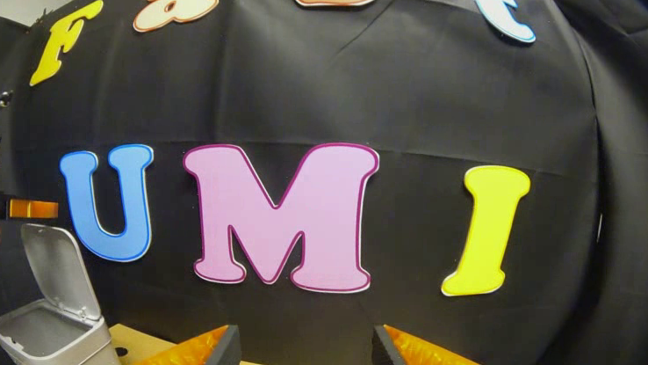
**Question:** How far does the camera sit from the surface at (290, 210) in m? Roughly is fine.
**Answer:** 0.56m

**Question:** What's the length of the vector from the surface at (326, 286) to the surface at (176, 288) in m? Roughly is fine.
**Answer:** 0.40m

**Question:** What's the distance to the surface at (325, 168) from the camera position in m? Roughly is fine.
**Answer:** 0.54m

**Question:** How much distance lies between the surface at (325, 168) and the surface at (290, 210), point to point in m? Roughly is fine.
**Answer:** 0.12m

